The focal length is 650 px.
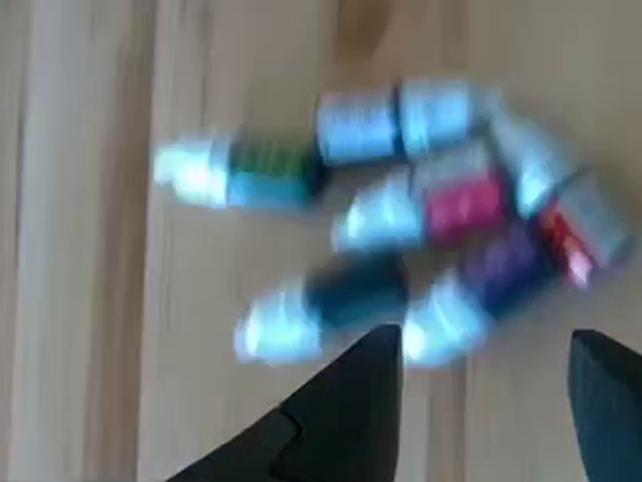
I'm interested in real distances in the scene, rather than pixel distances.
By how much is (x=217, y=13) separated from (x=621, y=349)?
6.67 inches

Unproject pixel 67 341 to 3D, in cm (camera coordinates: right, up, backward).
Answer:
(-8.0, -3.2, -22.4)

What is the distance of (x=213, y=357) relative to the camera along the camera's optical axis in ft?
0.677

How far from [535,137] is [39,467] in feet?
0.612

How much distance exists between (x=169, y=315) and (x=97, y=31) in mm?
96

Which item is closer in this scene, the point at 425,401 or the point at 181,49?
the point at 425,401

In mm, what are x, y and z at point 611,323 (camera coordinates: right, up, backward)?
(79, -22, -166)

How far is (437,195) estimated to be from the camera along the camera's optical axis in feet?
0.547

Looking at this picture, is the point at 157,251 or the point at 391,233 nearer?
the point at 391,233

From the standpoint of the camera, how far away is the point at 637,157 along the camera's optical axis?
16.6 cm

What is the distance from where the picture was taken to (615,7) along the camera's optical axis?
0.171 meters

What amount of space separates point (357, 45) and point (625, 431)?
0.483 feet

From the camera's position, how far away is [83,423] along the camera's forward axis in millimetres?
220

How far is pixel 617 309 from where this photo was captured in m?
0.166

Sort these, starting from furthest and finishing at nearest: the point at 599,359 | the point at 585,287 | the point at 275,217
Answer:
the point at 275,217
the point at 585,287
the point at 599,359

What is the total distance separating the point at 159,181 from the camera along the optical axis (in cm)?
21.7

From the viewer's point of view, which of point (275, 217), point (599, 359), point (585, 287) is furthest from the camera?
point (275, 217)

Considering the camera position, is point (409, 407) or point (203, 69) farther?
point (203, 69)

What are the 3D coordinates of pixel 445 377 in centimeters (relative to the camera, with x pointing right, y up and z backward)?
(3.5, -3.9, -18.1)

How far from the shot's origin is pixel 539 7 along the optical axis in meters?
0.178

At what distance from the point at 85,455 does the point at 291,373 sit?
7.4 cm

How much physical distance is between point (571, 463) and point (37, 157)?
0.636 ft

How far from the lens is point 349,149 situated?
0.178 meters
